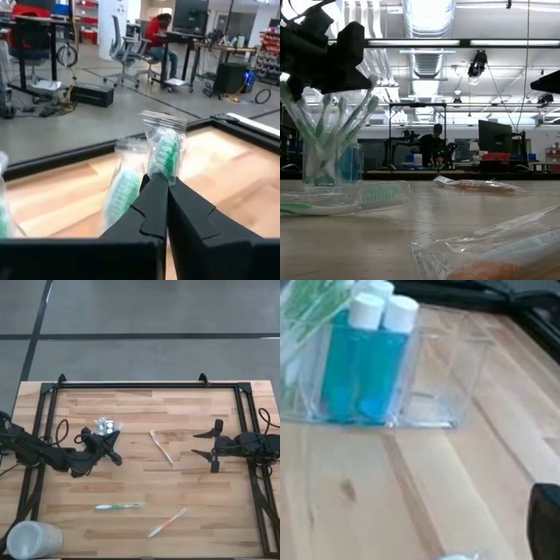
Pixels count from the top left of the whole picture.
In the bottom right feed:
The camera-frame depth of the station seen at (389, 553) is 345 mm.
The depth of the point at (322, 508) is 364 mm.
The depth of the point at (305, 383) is 447 mm.
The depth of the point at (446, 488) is 416 mm.
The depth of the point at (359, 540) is 348 mm.
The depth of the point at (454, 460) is 450 mm.
